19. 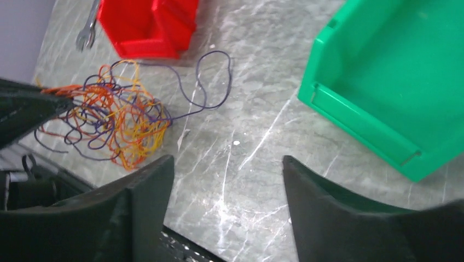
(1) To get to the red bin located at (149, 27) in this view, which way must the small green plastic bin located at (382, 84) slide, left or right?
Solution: left
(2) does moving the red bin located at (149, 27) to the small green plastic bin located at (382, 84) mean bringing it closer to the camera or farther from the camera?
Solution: closer
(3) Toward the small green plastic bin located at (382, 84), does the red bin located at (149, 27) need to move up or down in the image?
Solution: down
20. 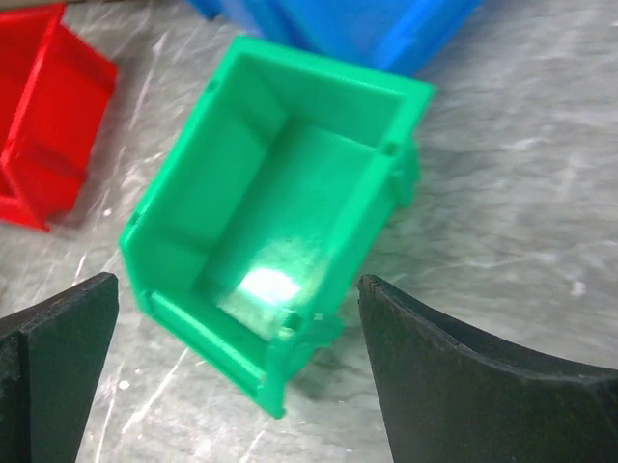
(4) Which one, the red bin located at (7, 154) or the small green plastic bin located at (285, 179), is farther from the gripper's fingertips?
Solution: the red bin
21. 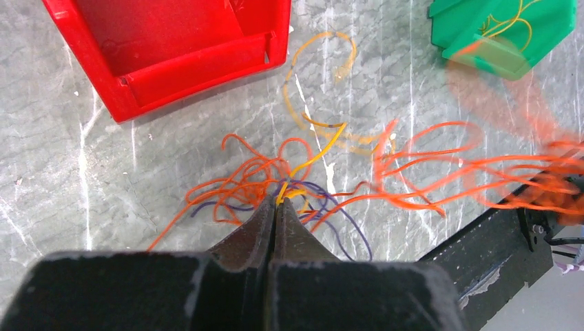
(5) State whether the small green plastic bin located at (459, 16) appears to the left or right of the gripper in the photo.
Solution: right
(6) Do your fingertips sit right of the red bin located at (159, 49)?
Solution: yes
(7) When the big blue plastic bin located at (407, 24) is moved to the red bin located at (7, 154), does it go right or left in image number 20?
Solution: left
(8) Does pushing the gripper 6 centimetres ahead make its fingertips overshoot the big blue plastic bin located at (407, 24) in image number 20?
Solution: no
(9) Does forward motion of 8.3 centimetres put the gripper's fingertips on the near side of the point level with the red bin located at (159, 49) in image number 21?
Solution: yes
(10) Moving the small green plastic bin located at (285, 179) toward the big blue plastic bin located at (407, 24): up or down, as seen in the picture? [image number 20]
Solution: up
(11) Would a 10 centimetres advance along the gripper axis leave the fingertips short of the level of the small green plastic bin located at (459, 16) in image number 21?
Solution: yes
